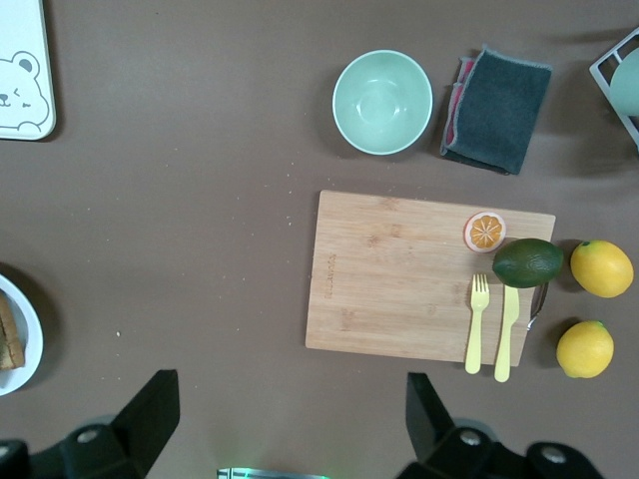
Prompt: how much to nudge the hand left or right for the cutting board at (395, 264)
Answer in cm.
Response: 12.0 centimeters to the right

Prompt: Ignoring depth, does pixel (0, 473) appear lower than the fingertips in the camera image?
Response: yes

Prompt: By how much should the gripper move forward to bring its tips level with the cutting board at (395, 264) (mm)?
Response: about 386 millimeters

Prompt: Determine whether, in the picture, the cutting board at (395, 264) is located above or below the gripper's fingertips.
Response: above

